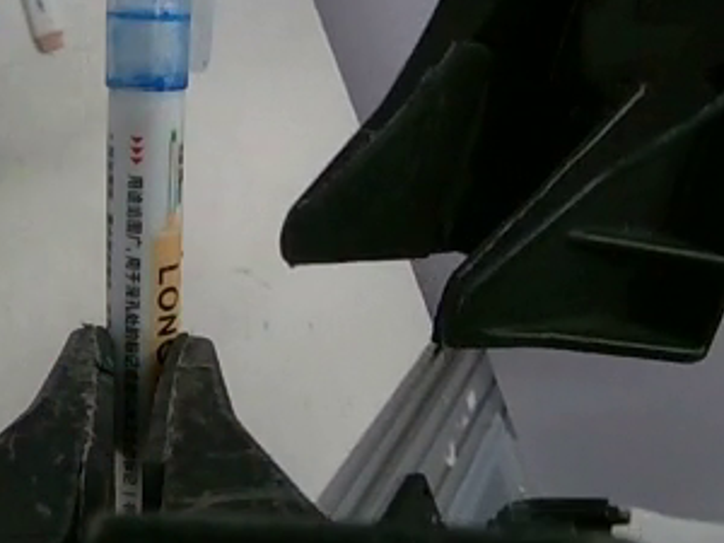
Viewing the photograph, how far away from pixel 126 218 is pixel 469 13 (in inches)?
5.28

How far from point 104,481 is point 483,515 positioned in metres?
0.731

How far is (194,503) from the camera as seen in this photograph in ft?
0.268

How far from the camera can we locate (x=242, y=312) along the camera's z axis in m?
0.541

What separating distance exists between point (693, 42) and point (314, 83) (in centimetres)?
49.6

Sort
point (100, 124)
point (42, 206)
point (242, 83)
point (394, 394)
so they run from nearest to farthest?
point (42, 206) < point (100, 124) < point (242, 83) < point (394, 394)

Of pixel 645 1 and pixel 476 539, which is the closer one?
pixel 476 539

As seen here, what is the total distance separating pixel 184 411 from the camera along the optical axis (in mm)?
106

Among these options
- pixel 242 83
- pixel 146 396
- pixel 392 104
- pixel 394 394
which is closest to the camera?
pixel 146 396

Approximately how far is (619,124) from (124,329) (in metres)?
0.117

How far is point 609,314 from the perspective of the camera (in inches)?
8.45

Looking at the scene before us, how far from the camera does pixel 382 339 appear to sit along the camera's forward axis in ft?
2.292

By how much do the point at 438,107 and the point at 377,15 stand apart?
0.573 meters

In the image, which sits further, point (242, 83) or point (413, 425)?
point (413, 425)

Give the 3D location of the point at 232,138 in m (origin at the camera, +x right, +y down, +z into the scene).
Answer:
(-0.079, -0.081, 0.570)

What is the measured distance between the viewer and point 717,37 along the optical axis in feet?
0.695

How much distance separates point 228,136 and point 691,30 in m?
0.370

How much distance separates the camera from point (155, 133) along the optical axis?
0.128m

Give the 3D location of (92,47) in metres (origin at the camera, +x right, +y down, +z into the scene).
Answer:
(-0.137, -0.115, 0.467)

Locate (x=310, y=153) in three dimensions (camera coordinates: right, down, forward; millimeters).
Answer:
(-37, -82, 658)

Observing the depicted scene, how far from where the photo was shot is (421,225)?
23.7cm

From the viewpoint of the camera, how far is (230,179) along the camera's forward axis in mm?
560

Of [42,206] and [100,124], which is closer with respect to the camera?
[42,206]
